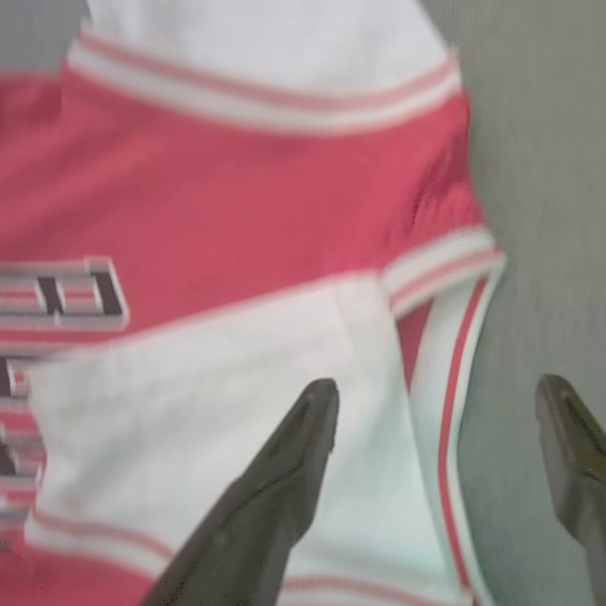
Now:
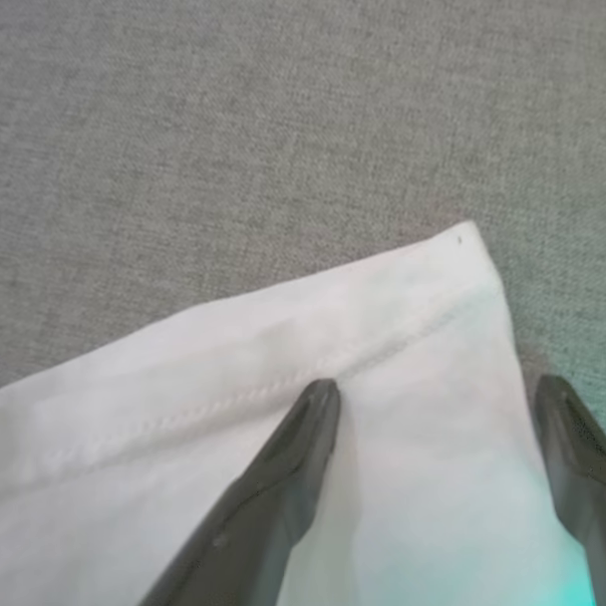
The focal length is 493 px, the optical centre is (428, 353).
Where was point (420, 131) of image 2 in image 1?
out of view
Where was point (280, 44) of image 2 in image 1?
out of view
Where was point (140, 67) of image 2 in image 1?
out of view
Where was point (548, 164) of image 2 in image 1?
out of view
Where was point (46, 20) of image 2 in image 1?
out of view
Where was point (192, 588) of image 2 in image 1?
on the gripper
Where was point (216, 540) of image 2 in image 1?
on the gripper
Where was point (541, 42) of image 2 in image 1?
out of view
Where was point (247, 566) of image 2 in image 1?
on the gripper
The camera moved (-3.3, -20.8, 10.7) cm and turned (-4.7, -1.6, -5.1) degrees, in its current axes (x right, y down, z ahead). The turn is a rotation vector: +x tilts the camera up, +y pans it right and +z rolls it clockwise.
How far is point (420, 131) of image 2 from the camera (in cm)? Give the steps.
Match in image 1: out of view, so can't triangulate
Depth by eye ≈ 11.5 cm
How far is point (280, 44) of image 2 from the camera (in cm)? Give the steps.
Match in image 1: out of view, so can't triangulate
Depth by eye ≈ 11.8 cm
